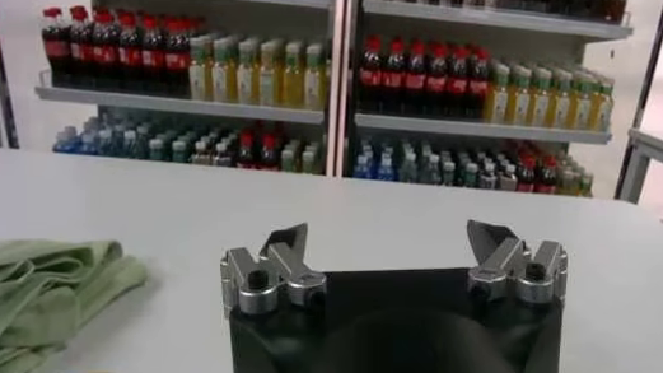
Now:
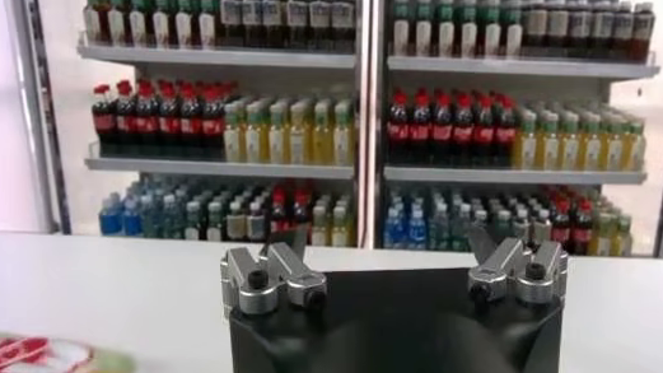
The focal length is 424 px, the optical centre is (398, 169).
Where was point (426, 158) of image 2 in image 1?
[398, 106]
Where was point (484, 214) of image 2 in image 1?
[452, 166]
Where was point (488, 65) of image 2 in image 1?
[465, 15]
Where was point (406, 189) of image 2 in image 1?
[377, 138]
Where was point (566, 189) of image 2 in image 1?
[535, 146]
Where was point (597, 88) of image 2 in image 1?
[571, 47]
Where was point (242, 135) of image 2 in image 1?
[208, 72]
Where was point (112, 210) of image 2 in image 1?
[68, 144]
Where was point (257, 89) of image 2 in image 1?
[225, 26]
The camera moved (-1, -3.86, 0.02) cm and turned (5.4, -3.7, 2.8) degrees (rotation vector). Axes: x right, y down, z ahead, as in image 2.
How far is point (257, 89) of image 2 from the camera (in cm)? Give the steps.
Match in image 1: (225, 26)
Lens distortion: small
Without the rotation = (225, 26) rotated by (-5.4, 3.7, -2.8) degrees = (255, 80)
Shift in y = 80 - 89 = -9 px, too small to triangulate
Estimated depth ≈ 166.6 cm
